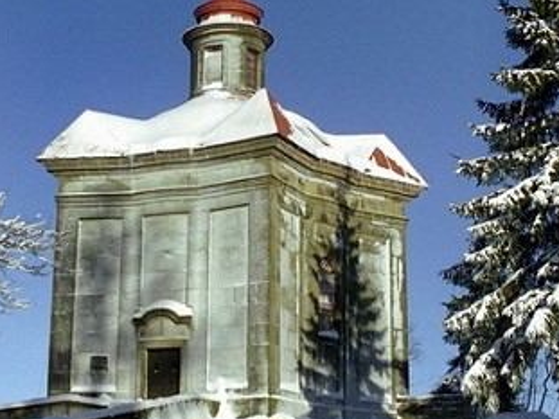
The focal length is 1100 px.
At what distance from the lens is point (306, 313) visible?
2597 cm

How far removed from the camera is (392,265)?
28.6 m

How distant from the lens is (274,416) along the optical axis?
77.5ft

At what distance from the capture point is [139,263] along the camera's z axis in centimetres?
2618

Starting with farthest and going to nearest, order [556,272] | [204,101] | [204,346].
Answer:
[204,101] > [204,346] > [556,272]

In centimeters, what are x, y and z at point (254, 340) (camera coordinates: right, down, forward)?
(-56, 287, 2424)

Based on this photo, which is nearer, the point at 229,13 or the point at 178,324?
the point at 178,324

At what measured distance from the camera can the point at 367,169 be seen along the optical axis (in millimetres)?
28438

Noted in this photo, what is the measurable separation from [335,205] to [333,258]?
4.40 ft

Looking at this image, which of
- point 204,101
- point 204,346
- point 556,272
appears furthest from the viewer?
point 204,101

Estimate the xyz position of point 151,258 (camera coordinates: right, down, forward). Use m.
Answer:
(-3.05, 1.16, 26.10)

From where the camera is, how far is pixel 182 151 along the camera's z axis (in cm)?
2621

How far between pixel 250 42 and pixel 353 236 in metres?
6.80

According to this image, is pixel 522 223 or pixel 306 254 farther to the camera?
pixel 306 254

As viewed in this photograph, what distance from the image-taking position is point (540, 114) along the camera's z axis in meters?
20.1

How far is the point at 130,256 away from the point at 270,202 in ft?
12.7

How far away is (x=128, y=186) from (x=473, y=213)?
1001cm

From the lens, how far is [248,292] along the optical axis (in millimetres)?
24655

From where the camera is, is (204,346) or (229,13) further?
(229,13)

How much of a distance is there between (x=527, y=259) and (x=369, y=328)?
8.33m

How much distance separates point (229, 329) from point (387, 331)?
5156 mm

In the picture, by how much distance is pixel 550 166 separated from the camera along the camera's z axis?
1919cm

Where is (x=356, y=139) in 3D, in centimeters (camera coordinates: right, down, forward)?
(208, -190, 2985)
